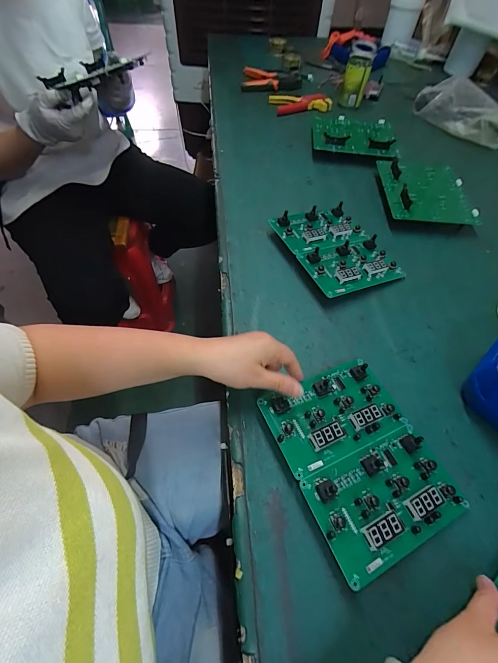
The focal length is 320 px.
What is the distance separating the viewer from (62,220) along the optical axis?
33.81 inches

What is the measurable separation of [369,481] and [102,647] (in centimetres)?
27.1

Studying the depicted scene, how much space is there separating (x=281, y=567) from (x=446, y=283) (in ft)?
1.612

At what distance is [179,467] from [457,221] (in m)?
0.642

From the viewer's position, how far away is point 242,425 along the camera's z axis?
39.1cm

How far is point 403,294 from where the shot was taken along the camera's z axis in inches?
20.52

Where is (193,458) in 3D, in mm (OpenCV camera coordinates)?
(-73, 167, 419)

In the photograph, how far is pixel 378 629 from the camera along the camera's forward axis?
11.36 inches

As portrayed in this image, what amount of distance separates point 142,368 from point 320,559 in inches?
10.47

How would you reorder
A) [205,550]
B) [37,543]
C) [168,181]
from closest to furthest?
[37,543] < [205,550] < [168,181]

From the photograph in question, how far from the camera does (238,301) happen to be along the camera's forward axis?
1.643 ft

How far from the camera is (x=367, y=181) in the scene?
2.260ft

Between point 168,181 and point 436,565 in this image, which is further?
point 168,181

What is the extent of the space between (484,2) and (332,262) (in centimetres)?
124.1

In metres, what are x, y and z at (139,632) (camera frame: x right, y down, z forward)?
(-0.072, 0.200, 0.210)

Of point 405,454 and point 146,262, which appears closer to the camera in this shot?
point 405,454

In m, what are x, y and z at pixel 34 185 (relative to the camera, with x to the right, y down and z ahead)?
(-0.517, -0.352, 0.764)

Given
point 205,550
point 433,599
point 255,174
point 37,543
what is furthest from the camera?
point 255,174

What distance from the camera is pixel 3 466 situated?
182mm

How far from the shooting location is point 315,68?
1020mm

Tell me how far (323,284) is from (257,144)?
46.4 cm

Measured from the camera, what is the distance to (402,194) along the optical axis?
2.018ft

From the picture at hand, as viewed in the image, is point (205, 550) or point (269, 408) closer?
point (269, 408)
